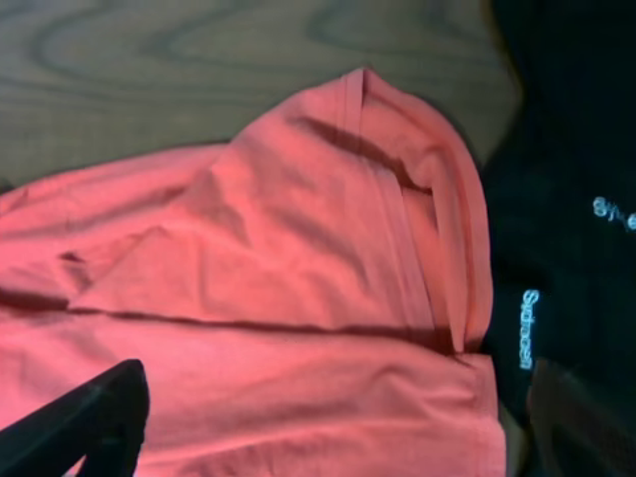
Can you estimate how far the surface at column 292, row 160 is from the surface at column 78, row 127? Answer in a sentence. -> My estimate is 18.1 centimetres.
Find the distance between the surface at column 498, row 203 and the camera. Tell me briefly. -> 30.5 centimetres.
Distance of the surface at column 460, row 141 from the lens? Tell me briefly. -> Close to 31.7 centimetres.
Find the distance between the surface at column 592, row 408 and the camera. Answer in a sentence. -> The camera is 7.1 centimetres from the surface at column 592, row 408.
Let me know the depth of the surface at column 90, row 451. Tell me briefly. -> Roughly 7.8 centimetres from the viewpoint.
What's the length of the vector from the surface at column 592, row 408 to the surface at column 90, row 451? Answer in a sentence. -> I'd say 8.8 centimetres.
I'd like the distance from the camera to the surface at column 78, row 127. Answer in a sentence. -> I'd say 35.9 centimetres.
